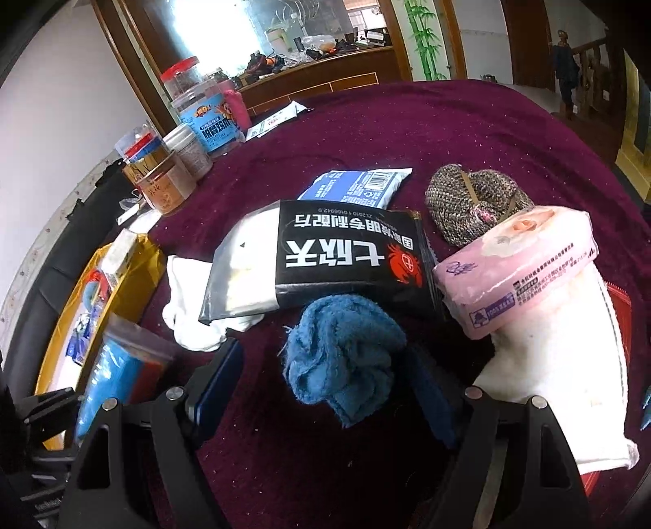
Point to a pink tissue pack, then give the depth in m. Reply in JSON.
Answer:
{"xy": [517, 269], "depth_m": 0.071}

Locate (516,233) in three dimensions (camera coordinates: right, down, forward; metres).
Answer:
(0.086, -0.018, 0.087)

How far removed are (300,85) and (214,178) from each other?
0.835m

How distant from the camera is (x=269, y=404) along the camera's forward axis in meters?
0.122

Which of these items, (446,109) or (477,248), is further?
(446,109)

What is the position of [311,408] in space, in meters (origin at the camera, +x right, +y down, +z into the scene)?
(-0.007, 0.069, 0.115)

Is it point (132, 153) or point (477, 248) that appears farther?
point (132, 153)

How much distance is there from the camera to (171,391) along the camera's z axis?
6.9cm

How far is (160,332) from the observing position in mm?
184

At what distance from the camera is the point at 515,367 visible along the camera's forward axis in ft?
0.221

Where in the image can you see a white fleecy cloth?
(549,366)

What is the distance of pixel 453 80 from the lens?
0.360m

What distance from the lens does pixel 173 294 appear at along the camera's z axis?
0.534 feet

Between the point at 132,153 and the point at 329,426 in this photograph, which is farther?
the point at 132,153

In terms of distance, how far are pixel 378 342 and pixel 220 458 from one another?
11.5cm

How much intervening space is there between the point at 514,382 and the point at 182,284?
0.646ft

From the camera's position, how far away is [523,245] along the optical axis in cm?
7.6

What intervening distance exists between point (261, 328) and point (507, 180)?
0.579ft

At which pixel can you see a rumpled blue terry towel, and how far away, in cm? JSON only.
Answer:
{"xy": [346, 358], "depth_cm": 9.3}

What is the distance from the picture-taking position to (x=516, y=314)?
0.074 m
